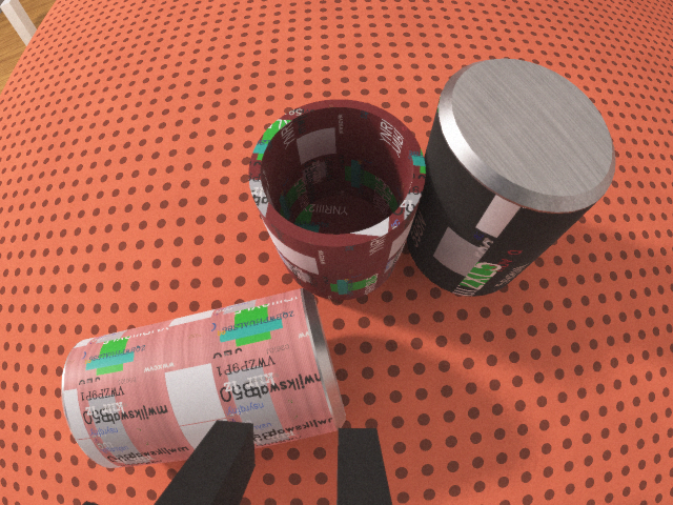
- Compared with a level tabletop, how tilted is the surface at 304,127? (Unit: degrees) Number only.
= 90
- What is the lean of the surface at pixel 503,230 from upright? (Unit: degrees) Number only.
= 0
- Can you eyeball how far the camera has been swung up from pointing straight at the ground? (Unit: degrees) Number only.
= 22
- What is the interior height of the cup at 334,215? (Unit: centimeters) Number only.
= 8
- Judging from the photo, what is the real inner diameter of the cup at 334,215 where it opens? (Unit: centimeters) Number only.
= 6
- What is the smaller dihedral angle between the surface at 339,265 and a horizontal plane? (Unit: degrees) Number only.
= 90
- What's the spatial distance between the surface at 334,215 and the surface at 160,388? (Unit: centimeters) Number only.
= 14
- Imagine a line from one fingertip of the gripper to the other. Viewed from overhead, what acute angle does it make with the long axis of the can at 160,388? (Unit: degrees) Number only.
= 16
